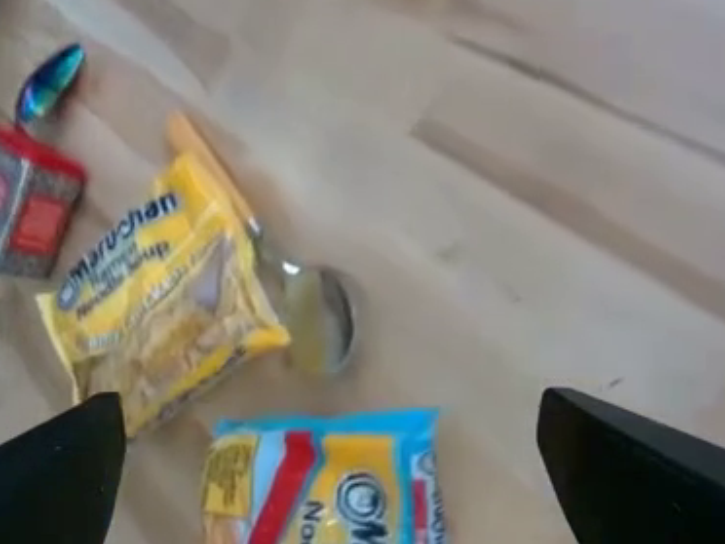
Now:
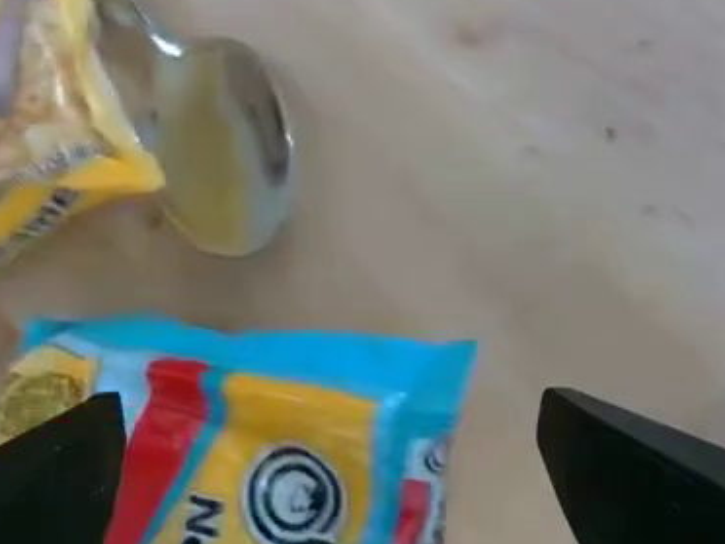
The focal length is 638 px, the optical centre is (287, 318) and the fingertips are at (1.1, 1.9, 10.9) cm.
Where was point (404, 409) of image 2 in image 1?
[406, 440]
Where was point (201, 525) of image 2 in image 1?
[313, 516]
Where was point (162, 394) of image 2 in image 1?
[291, 450]
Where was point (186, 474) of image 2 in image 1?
[305, 490]
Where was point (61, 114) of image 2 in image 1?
[240, 310]
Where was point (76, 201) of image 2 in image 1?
[247, 352]
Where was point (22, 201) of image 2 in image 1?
[221, 354]
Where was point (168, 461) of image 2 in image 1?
[296, 484]
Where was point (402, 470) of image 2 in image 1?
[410, 474]
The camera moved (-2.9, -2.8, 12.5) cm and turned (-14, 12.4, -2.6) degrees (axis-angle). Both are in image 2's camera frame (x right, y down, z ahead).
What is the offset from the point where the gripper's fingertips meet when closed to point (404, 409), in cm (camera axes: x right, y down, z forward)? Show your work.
Same point in image 1: (406, 440)
Lens distortion: small
With the camera's turn undone = (406, 440) rotated by (14, -12.4, 2.6) degrees = (263, 283)
Disparity in x = 263 - 404 = -141 px
Pixels from centre = 263 - 287 = -24 px
Depth = (focal length * move right - pixels from centre * move ahead) / disparity = (638 * (-2.9) - (-24) * 12.5) / (-141) = (-1850.2 - (-300)) / (-141) = -1550.2 / (-141) = 11.0 cm
Right of the camera = (x - centre x) * depth / focal length = (404 - 287) * 11.0 / 638 = 2.0 cm
Down from the camera = (y - centre y) * depth / focal length = (409 - 318) * 11.0 / 638 = 1.6 cm
Offset = (right, down, depth) - fingertips = (2.0, 1.6, 11.0) - (1.1, 1.9, 10.9) = (0.9, -0.3, 0.1) cm
If I closed now, would that point be between the fingertips? yes
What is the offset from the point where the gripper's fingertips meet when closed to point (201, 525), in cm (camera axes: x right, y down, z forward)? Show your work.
Same point in image 1: (313, 516)
Lens distortion: small
With the camera's turn undone = (313, 516) rotated by (14, -12.4, 2.6) degrees = (170, 353)
Disparity in y = 353 - 525 = -172 px
Pixels from centre = 353 - 318 = 35 px
Depth = (focal length * move down - pixels from centre * move ahead) / disparity = (638 * (-2.8) - 35 * 12.5) / (-172) = (-1786.4 - 437.5) / (-172) = -2223.9 / (-172) = 12.9 cm
Right of the camera = (x - centre x) * depth / focal length = (201 - 287) * 12.9 / 638 = -1.7 cm
Down from the camera = (y - centre y) * depth / focal length = (525 - 318) * 12.9 / 638 = 4.2 cm
Offset = (right, down, depth) - fingertips = (-1.7, 4.2, 12.9) - (1.1, 1.9, 10.9) = (-2.8, 2.3, 2.0) cm
If I closed now, would that point be between the fingertips? no
